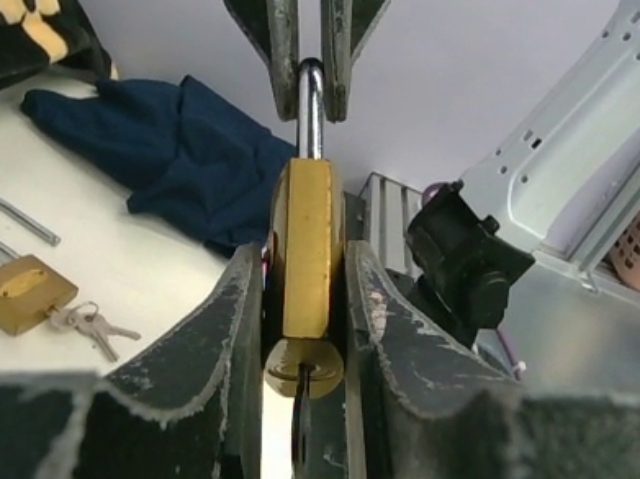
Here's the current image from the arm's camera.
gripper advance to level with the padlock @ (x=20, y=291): 129mm
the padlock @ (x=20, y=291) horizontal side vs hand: left
